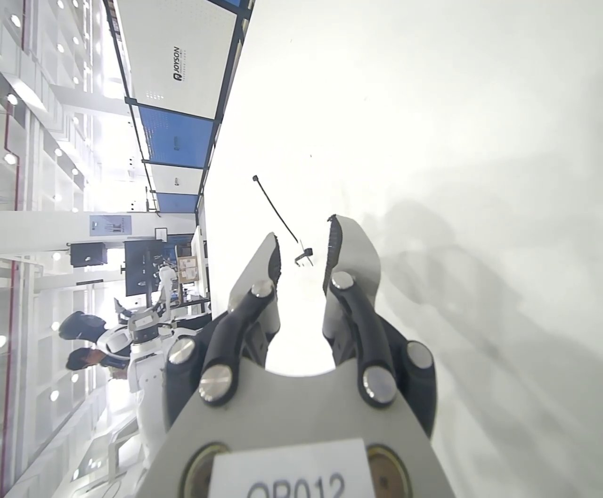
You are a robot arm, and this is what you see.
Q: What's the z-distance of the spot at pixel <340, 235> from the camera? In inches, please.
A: Around 4 in
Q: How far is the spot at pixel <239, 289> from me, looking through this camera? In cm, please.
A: Around 9 cm
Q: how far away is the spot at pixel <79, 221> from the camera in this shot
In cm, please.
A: Around 332 cm
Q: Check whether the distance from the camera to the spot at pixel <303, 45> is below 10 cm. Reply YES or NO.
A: NO
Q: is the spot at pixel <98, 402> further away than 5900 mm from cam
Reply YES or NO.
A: NO
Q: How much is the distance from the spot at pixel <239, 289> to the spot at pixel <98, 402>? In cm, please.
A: Around 559 cm
